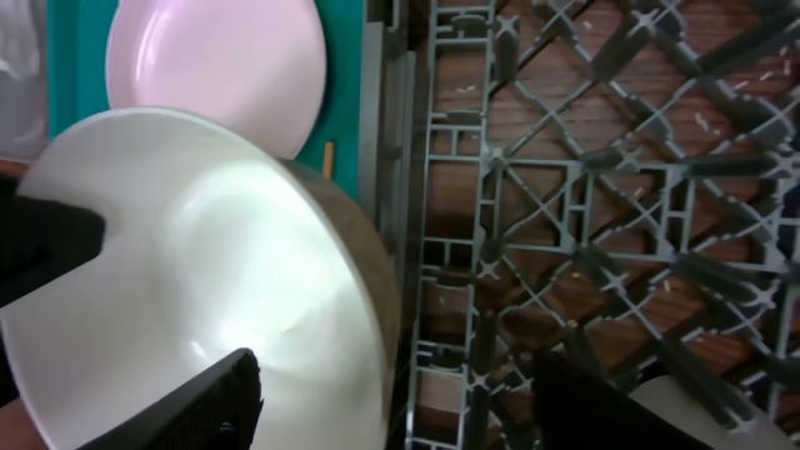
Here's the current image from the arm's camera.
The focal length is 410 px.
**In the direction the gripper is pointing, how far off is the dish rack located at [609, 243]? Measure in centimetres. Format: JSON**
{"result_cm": 14.1}

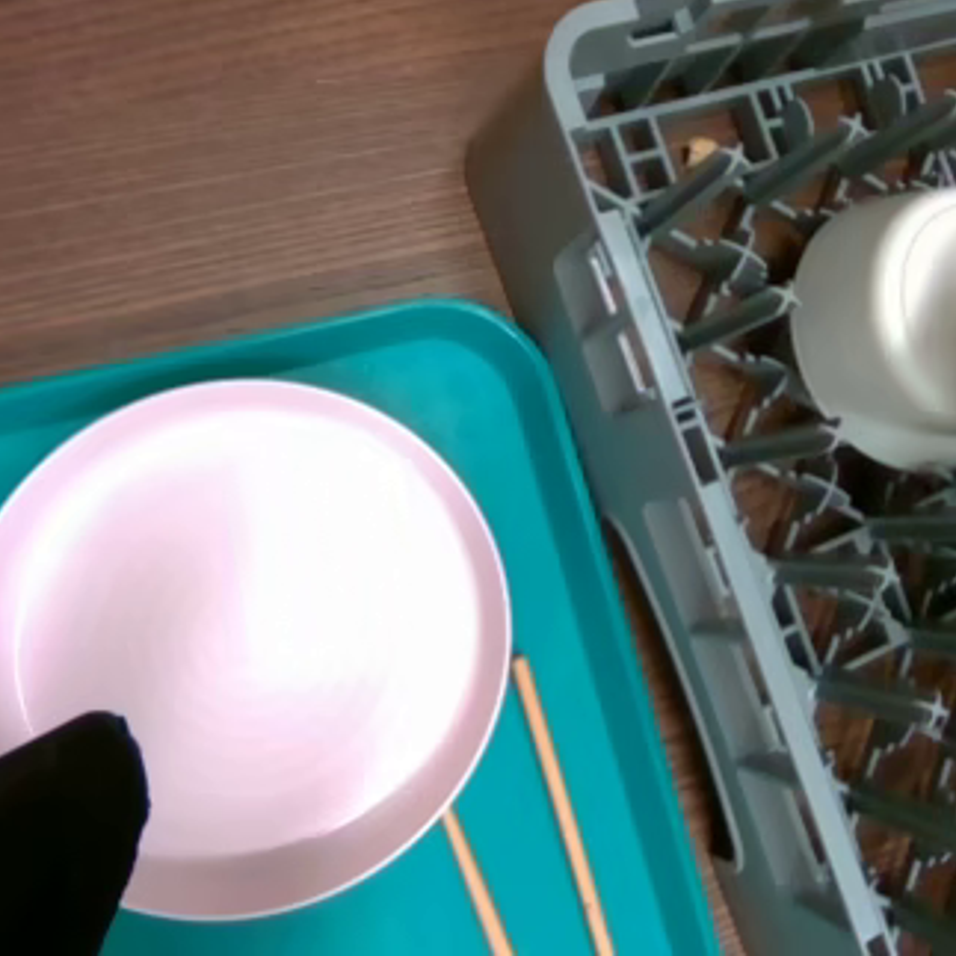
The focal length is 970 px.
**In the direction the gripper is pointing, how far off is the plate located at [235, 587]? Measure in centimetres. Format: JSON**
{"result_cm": 21.9}

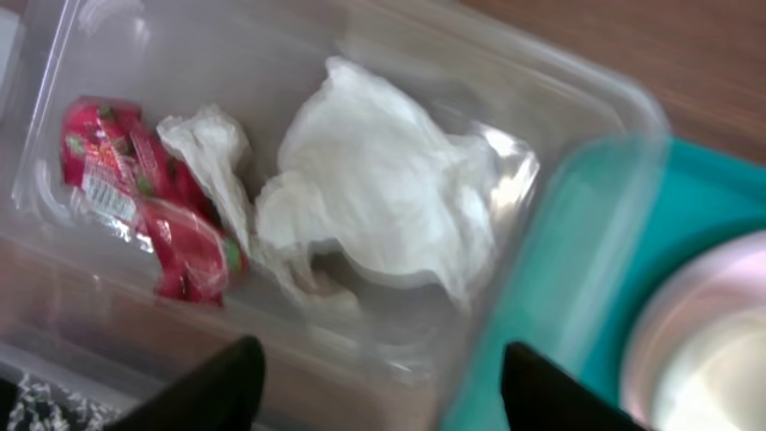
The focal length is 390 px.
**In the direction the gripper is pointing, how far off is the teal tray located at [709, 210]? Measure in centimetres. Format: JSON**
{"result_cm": 13.1}

